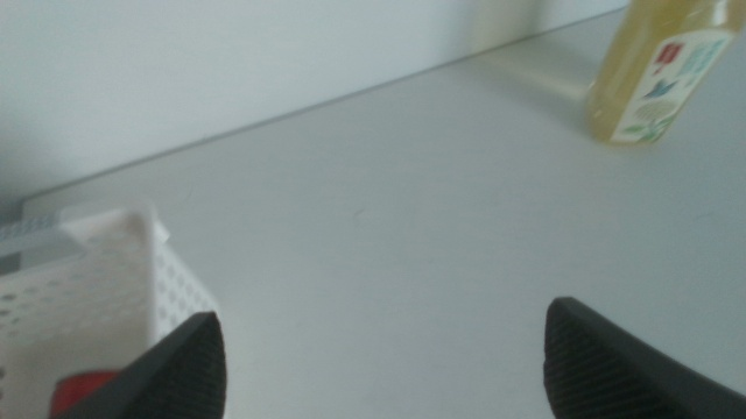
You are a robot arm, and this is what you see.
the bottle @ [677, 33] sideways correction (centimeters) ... right: 18
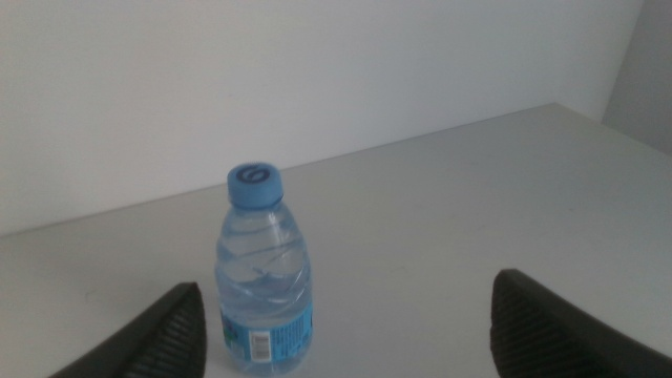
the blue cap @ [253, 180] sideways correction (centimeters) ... left: 5
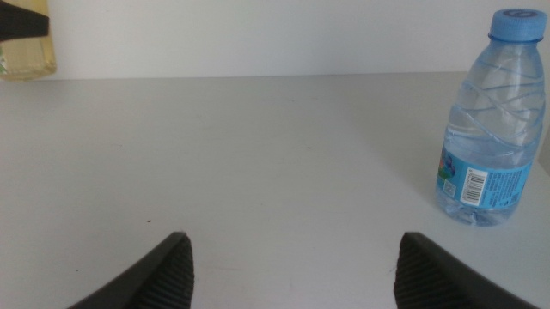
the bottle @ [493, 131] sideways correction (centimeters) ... right: 15
